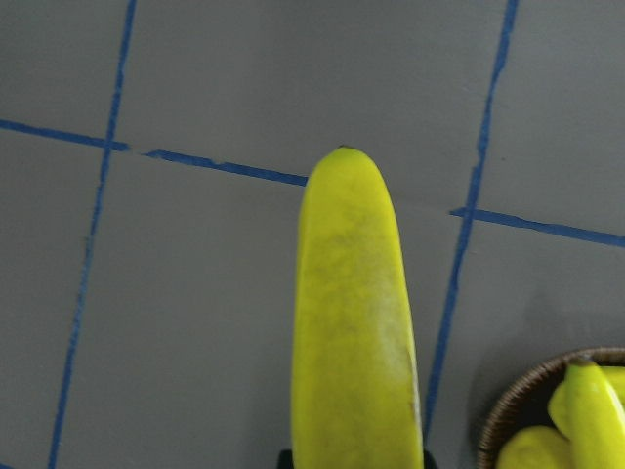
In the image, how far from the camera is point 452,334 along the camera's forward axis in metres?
0.444

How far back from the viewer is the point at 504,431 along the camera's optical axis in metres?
0.406

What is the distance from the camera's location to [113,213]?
0.507 m

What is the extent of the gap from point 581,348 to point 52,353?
1.845 feet

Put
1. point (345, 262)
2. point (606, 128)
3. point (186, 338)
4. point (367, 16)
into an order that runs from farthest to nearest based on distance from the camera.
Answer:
point (186, 338) > point (367, 16) > point (606, 128) > point (345, 262)

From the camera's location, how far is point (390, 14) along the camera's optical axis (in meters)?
0.455

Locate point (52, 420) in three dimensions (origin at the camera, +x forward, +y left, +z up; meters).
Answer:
(0.520, 0.302, -0.217)

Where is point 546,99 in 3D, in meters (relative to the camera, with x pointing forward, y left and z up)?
(0.430, -0.222, 0.128)

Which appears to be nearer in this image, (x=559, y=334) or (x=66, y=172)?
(x=559, y=334)

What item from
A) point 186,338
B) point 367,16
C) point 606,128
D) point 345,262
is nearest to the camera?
point 345,262

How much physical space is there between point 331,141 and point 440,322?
213 millimetres

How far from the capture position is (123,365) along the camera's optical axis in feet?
1.656

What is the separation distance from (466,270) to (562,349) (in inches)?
4.48

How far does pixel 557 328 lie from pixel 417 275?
0.453 feet

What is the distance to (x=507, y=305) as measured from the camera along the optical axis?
1.429 ft

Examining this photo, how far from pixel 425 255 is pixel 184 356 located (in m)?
0.279

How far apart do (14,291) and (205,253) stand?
24.3 centimetres

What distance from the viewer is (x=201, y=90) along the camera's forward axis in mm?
489

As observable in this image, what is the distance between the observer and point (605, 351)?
38.0cm

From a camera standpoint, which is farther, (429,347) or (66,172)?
(66,172)

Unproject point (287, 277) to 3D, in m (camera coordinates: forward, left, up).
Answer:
(0.473, 0.027, -0.047)

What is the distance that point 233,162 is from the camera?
48.3cm

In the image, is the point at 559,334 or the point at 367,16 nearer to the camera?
the point at 559,334
